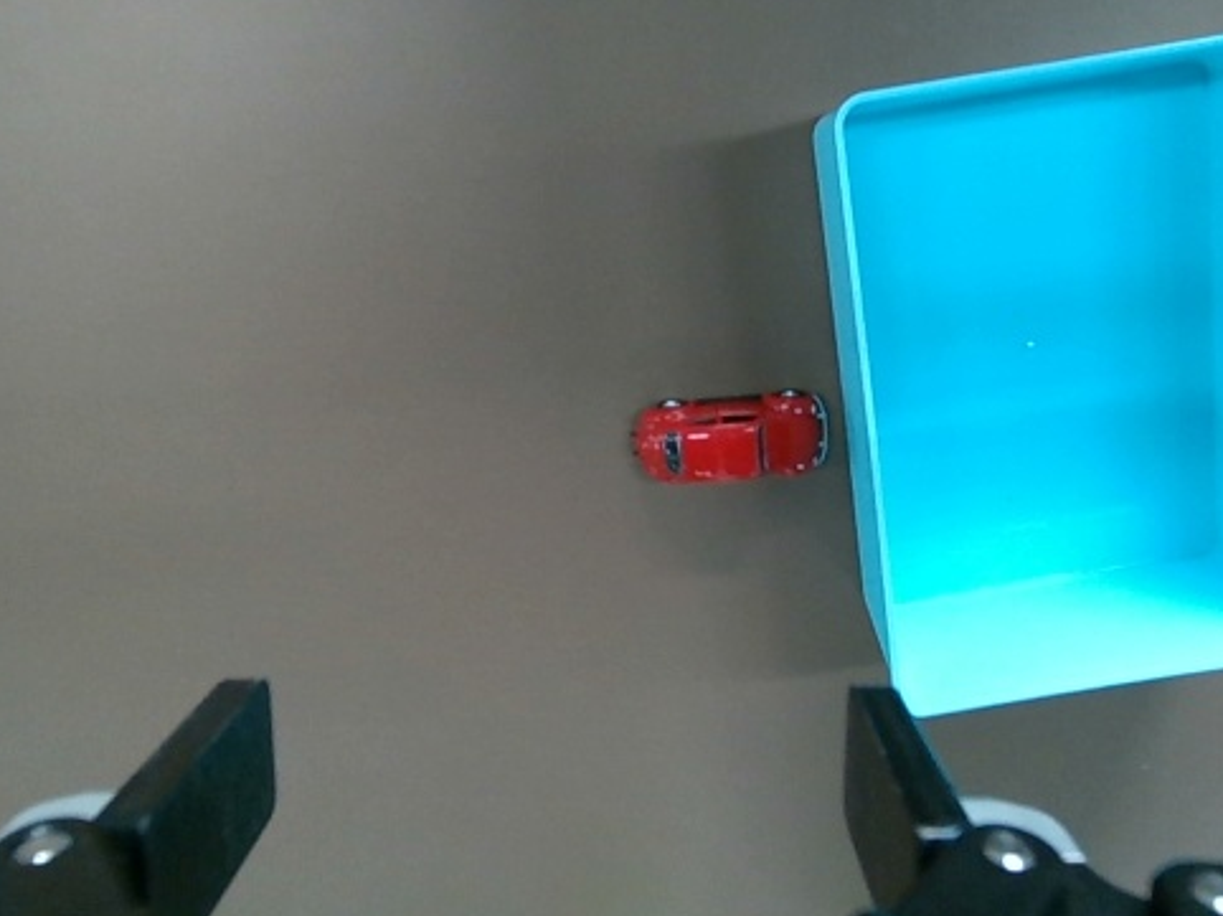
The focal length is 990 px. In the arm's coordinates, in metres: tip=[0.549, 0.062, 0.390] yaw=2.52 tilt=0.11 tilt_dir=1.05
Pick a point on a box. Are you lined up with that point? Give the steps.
Box: at (856, 376)
Going straight down, the gripper lands at: (598, 299)
Error right in the picture: about 0.131 m
Error up in the picture: about -0.032 m
Picture right, in the arm's axes = (cos(yaw), sin(yaw)) = (cos(2.52), sin(2.52)) = (-0.813, 0.582)
Picture up, in the arm's axes = (-sin(yaw), cos(yaw)) = (-0.582, -0.813)
Move = error right * picture right + error up * picture up = 0.131 * (-0.813, 0.582) + (-0.032) * (-0.582, -0.813) = (-0.088, 0.102) m
New position = tip + move = (0.549, 0.062) + (-0.088, 0.102) = (0.461, 0.164) m
Distance to move = sqrt((-0.088)^2 + 0.102^2) = 0.135 m
Lined up (within 0.02 m)? 0.135 >= 0.02, so no
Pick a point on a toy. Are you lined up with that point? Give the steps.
Toy: at (732, 437)
Going straight down, the gripper lands at: (598, 299)
Error right in the picture: about 0.072 m
Error up in the picture: about -0.073 m
Picture right, in the arm's axes = (cos(yaw), sin(yaw)) = (cos(2.52), sin(2.52)) = (-0.813, 0.582)
Picture up, in the arm's axes = (-sin(yaw), cos(yaw)) = (-0.582, -0.813)
Move = error right * picture right + error up * picture up = 0.072 * (-0.813, 0.582) + (-0.073) * (-0.582, -0.813) = (-0.016, 0.101) m
New position = tip + move = (0.549, 0.062) + (-0.016, 0.101) = (0.533, 0.163) m
Distance to move = sqrt((-0.016)^2 + 0.101^2) = 0.102 m
Lined up (within 0.02 m)? 0.102 >= 0.02, so no
